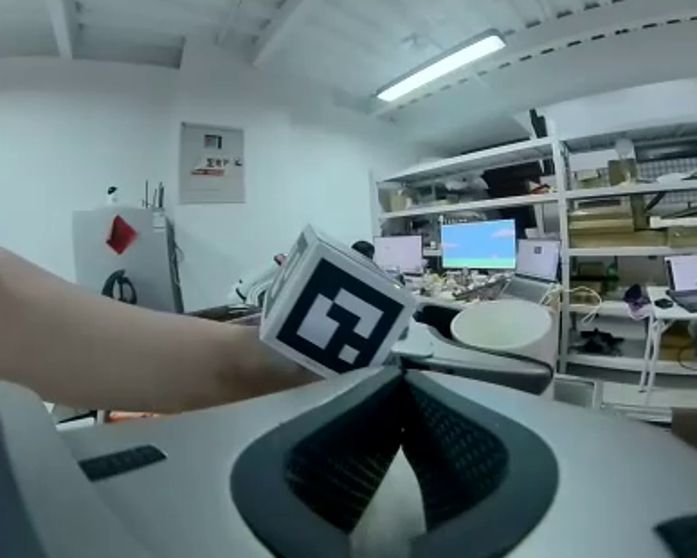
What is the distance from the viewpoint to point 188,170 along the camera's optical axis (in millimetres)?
1738

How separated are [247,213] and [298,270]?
2115 mm

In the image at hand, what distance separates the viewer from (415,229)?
3.330 meters

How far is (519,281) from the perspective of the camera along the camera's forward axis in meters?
1.391

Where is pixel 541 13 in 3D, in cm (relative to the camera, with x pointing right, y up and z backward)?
(137.6, 201.0, -112.5)

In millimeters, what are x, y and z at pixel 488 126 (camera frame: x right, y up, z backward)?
(1654, 1836, -2651)

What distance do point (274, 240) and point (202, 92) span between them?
1.277 meters

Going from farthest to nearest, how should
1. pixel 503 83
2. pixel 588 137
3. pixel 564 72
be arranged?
pixel 503 83, pixel 564 72, pixel 588 137

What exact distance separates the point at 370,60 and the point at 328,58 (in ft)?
1.290

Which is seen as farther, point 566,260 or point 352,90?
point 352,90

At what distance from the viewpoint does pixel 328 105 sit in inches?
100.44

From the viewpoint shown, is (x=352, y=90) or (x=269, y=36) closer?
(x=269, y=36)

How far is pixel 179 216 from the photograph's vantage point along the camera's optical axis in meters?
1.751

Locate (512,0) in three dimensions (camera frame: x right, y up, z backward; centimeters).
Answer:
(107.4, 197.2, -108.8)

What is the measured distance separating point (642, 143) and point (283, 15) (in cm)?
282.5

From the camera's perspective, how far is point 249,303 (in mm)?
997

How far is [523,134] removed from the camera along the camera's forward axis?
2.852 meters

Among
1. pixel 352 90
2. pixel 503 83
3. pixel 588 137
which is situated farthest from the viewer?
pixel 352 90

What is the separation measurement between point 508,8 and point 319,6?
1414mm

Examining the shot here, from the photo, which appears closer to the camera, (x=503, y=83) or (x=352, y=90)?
(x=503, y=83)

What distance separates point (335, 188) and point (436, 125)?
1.444 m

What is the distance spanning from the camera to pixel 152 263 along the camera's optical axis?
55.28 inches

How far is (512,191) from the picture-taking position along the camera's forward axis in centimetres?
342.2
